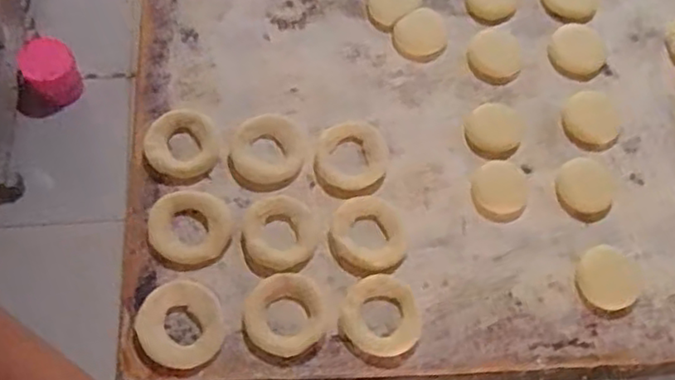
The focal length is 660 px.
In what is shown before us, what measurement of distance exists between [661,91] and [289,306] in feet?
1.367

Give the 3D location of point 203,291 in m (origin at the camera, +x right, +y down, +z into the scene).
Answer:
(-0.110, 0.083, 0.531)

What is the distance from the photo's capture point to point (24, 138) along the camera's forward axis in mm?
1593

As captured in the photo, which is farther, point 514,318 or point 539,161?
point 539,161

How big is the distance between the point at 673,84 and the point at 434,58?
9.15 inches

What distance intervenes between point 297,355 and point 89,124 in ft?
4.178

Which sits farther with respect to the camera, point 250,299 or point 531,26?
point 531,26

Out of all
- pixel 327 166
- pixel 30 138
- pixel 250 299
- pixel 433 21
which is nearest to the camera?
pixel 250 299

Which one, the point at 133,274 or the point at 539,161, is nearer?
the point at 133,274

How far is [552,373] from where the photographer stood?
0.541 m

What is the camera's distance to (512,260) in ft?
1.877

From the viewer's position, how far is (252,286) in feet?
1.761

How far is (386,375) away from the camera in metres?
0.527

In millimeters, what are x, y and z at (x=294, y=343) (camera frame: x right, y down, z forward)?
(-35, 123, 525)

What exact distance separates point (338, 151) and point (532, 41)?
23.5 cm

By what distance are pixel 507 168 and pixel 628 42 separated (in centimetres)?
20.3

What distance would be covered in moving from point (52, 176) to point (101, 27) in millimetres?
661

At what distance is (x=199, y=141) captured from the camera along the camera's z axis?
1.949ft

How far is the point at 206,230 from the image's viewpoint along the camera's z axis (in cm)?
55.7

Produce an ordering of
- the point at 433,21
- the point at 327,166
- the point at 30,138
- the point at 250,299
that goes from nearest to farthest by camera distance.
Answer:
the point at 250,299, the point at 327,166, the point at 433,21, the point at 30,138

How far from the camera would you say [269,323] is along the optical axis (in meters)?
0.529

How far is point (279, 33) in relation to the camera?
661mm

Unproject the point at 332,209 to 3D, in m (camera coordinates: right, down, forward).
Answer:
(-0.005, 0.017, 0.574)
